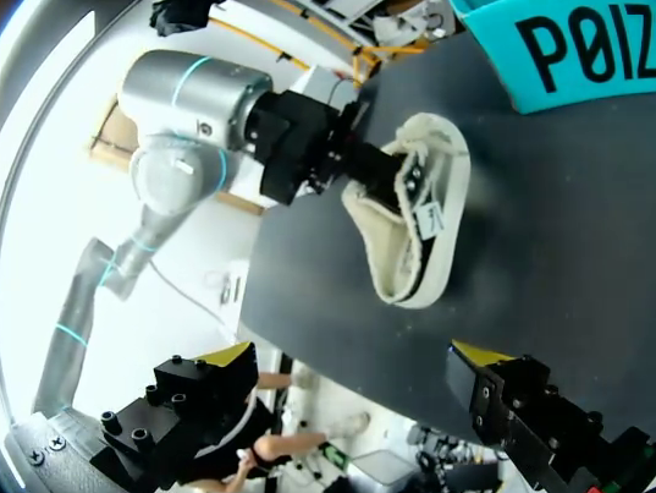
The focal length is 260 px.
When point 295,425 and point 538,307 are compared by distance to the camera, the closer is point 538,307.
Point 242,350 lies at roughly 0.3 feet from the camera.
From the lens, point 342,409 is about 4.1 feet away.
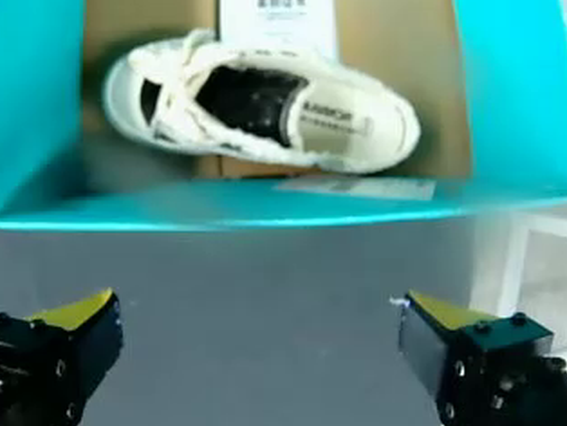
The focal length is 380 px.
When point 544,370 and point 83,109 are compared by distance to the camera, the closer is point 544,370.
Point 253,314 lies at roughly 1.2 feet from the camera.
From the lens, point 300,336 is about 1.2 feet away.
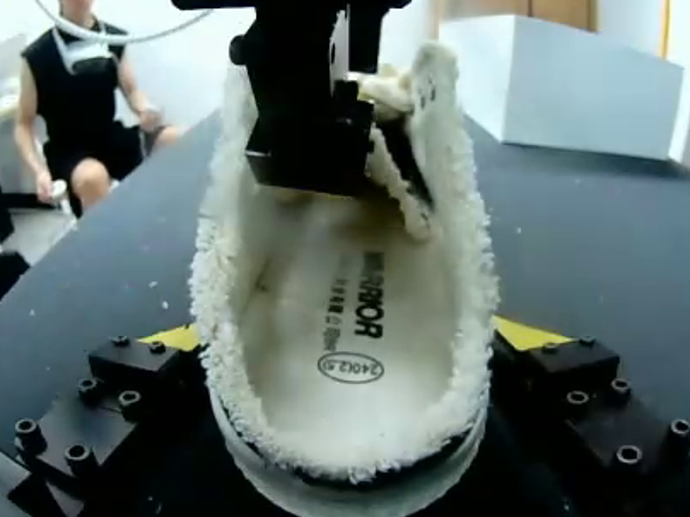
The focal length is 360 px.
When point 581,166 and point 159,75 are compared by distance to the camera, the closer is point 581,166.
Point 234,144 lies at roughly 0.3 feet from the camera.
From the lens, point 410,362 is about 0.3 feet away.
